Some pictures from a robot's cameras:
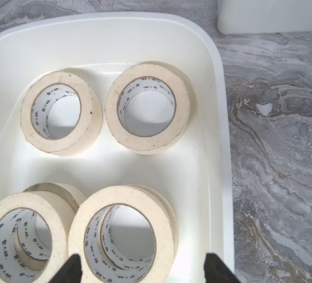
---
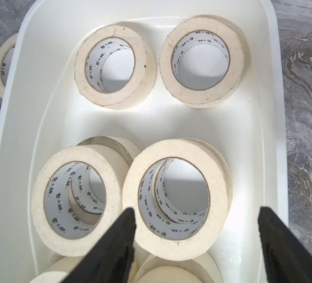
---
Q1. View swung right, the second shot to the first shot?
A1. yes

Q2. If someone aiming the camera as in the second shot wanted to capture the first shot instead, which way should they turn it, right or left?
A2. right

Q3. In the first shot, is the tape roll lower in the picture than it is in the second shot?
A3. yes

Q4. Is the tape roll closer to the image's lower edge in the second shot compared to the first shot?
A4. no

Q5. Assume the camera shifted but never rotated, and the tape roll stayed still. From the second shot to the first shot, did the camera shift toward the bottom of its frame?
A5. no

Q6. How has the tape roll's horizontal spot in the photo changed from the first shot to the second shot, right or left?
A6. right

